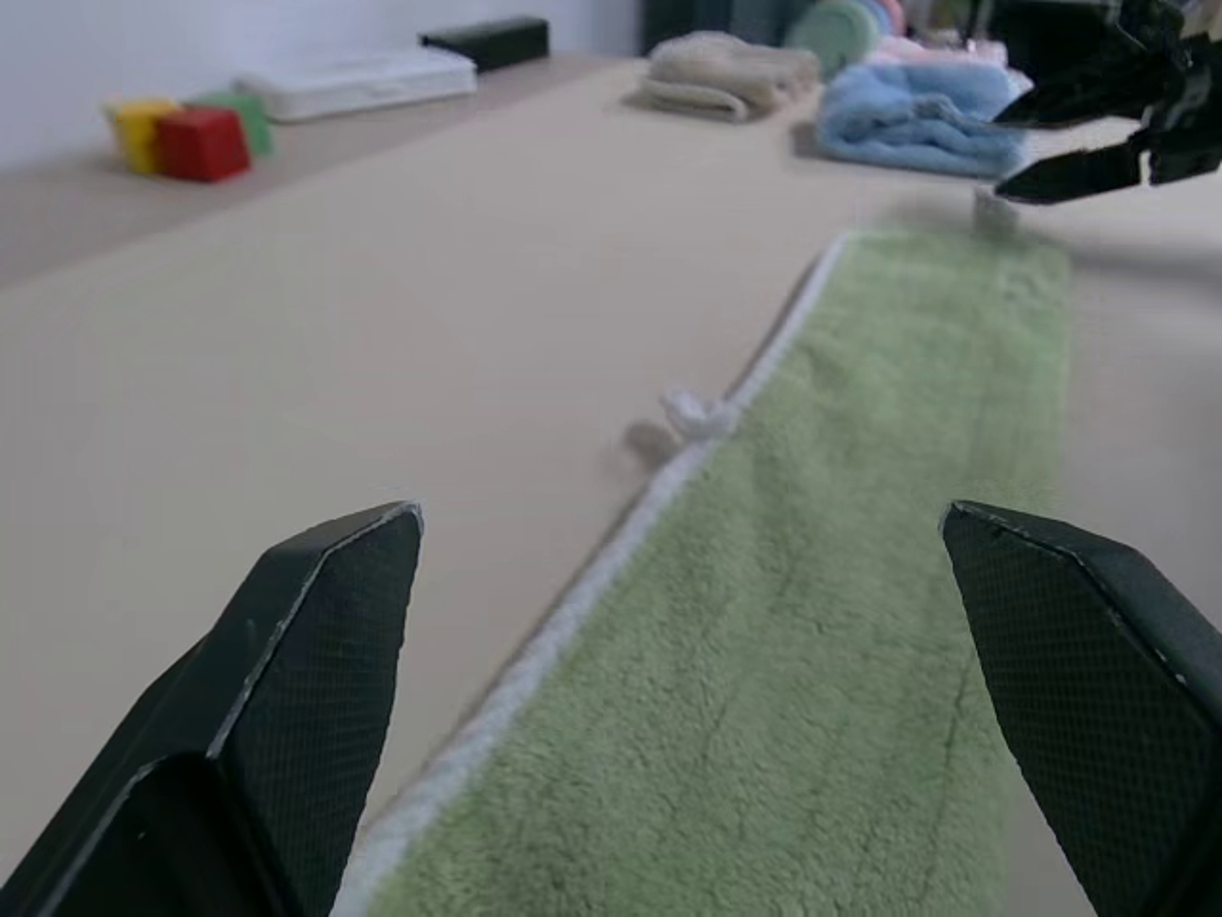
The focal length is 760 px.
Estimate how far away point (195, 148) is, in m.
0.479
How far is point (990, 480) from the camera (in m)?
0.255
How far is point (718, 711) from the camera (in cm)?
17.7
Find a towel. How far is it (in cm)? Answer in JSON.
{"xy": [715, 75], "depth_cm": 64.0}
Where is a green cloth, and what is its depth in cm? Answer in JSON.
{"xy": [760, 734], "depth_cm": 17.3}
